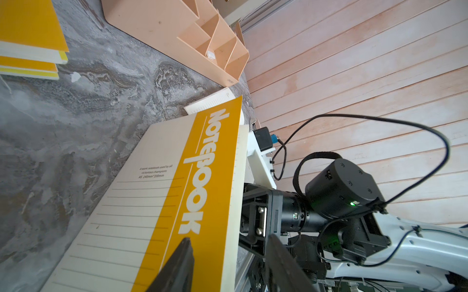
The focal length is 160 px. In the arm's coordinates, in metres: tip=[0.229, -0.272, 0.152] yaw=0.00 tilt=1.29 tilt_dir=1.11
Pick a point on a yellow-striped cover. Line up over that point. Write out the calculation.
Yellow-striped cover: at (202, 189)
Where the gripper would land: (108, 249)
Error right in the picture ≈ 0.002 m
Error up in the picture ≈ 0.036 m
Picture right, in the arm's axes = (cos(yaw), sin(yaw)) = (cos(0.00), sin(0.00)) = (1.000, 0.000)
Picture up, in the arm's axes = (-sin(yaw), cos(yaw)) = (0.000, 1.000)
Move = error right × picture right + error up × picture up = 0.002 × (1.000, 0.000) + 0.036 × (0.000, 1.000) = (0.002, 0.036) m
Goal = tip + move = (0.229, -0.272) + (0.002, 0.036) = (0.231, -0.236) m
Distance to move = √(0.002² + 0.036²) = 0.036 m
Lined up before moving (within 0.02 m)? 0.036 ≥ 0.02, so no
